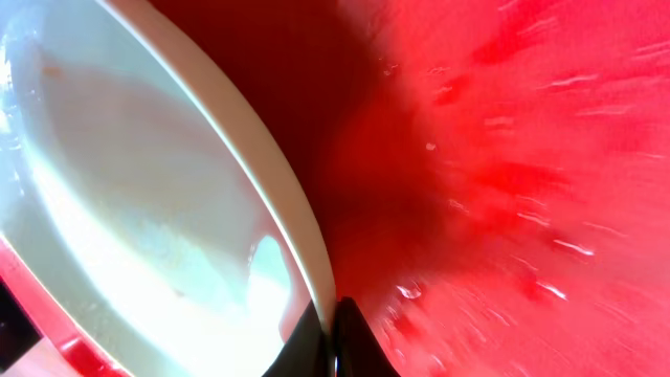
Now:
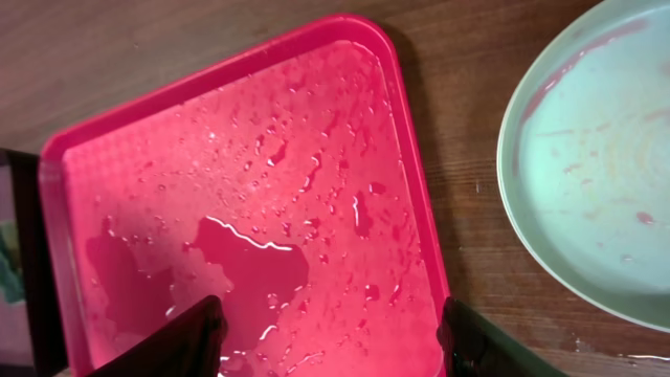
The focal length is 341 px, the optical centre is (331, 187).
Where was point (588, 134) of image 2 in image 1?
out of view
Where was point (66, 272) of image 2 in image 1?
out of view
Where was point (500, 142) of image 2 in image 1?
out of view
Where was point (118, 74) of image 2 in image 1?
out of view
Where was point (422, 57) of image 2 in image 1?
out of view
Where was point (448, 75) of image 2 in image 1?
out of view
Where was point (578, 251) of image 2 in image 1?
out of view
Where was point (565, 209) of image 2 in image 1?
out of view
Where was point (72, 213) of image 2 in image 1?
out of view
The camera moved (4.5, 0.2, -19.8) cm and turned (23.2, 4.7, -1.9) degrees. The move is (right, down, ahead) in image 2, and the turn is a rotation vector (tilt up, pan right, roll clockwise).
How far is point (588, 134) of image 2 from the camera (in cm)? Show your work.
In image 1: out of view, so can't triangulate
Depth: about 20.6 cm
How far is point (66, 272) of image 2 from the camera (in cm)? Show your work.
In image 1: out of view, so can't triangulate
Depth: about 37.7 cm
